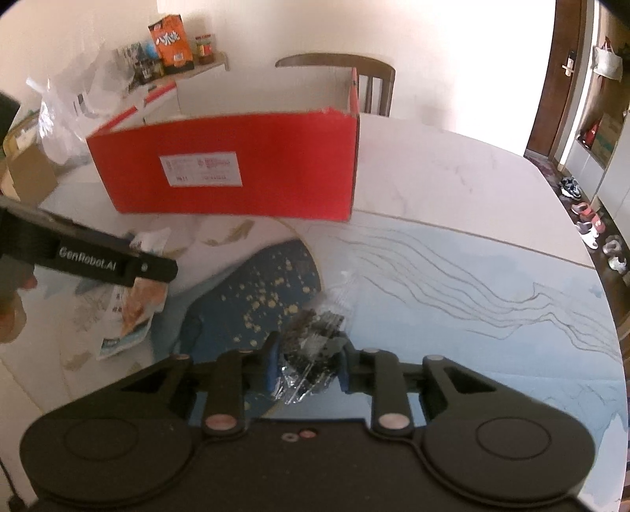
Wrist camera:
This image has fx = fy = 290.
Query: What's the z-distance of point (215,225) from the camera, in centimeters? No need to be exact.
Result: 28cm.
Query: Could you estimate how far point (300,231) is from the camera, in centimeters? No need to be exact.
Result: 27cm.
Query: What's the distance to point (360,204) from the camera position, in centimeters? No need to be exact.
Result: 29cm.
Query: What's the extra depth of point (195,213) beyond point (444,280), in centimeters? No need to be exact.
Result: 7cm.
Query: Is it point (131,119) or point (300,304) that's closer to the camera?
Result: Point (300,304).
